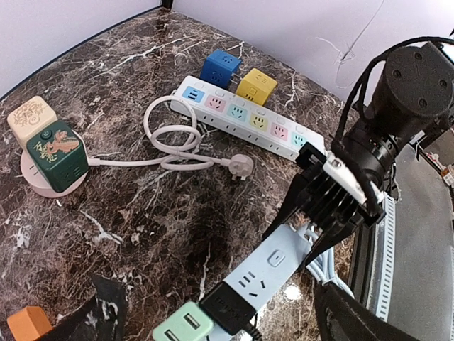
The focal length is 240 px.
[request] would 200 mm of forward travel leave the gripper short of the dark blue socket cube near <221, 64>
Write 1 for yes and 0 for no.
[reply] 1
[request] Is the plug near <242, 163> to your left, gripper-wise? Write 1 for yes and 0 for no.
[reply] 0
[request] How far sideways must you move the gripper to be aligned with the dark blue socket cube near <221, 64>? Tell me briefly.
[reply] About 3 mm left.
[request] Along the approach axis only, how far from the fingertips to the plug near <242, 163>? Tell me briefly.
[reply] That'd be 274 mm.
